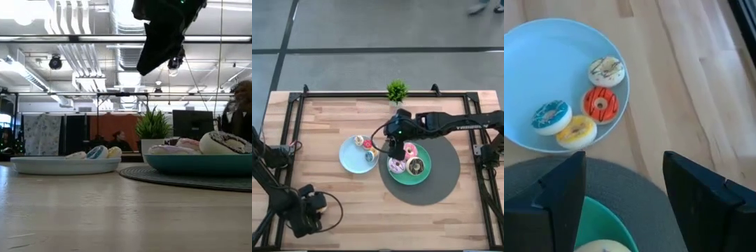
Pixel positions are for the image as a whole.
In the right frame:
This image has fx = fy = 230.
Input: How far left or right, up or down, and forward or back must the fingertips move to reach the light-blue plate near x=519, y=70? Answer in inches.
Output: 5.1 in left, then 0.7 in up, then 8.4 in forward
